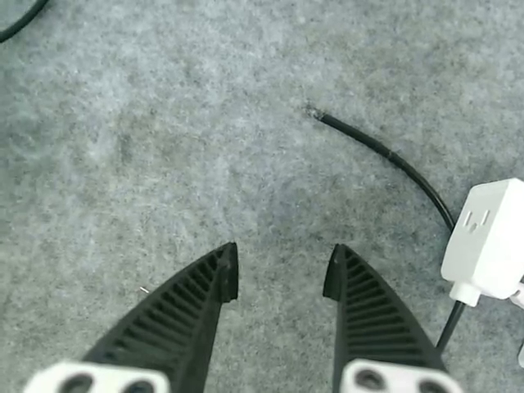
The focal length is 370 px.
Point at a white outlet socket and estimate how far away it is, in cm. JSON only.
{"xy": [487, 233], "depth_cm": 15.2}
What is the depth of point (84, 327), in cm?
16.4
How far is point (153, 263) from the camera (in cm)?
16.9
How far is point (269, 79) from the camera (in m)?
0.181
